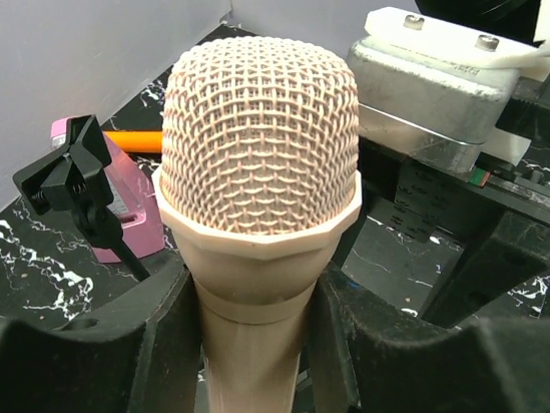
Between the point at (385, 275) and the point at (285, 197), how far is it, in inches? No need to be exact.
My estimate is 18 inches.

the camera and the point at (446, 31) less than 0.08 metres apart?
no

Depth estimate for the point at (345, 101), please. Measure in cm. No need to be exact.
Estimated at 8 centimetres.

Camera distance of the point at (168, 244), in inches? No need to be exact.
Depth: 21 inches.

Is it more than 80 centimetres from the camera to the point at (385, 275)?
no

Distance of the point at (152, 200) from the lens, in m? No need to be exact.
It's roughly 0.54 metres from the lens.

